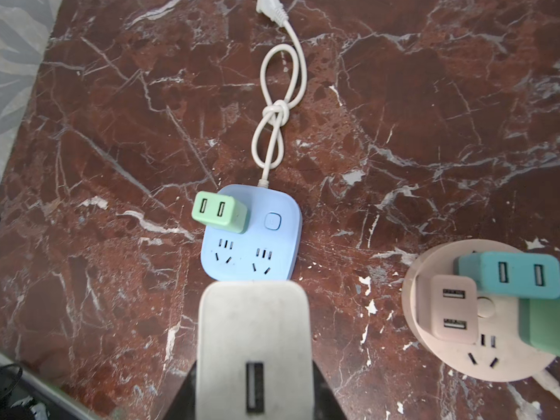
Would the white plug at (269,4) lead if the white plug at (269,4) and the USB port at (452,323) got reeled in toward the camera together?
no
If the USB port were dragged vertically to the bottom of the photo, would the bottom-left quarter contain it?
no
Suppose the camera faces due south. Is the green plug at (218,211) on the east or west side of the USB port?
east
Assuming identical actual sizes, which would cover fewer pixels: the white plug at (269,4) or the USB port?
the white plug
